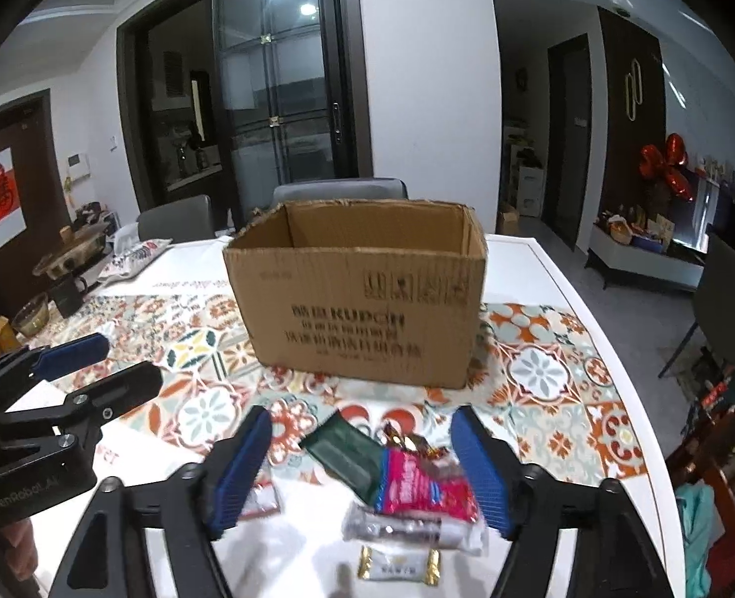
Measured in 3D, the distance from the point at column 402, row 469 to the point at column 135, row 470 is 10.8 inches.
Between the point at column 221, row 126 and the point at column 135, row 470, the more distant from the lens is the point at column 221, row 126.
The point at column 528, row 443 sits 9.1 inches from the camera.
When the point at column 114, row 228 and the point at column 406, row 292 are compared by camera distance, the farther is the point at column 114, row 228.
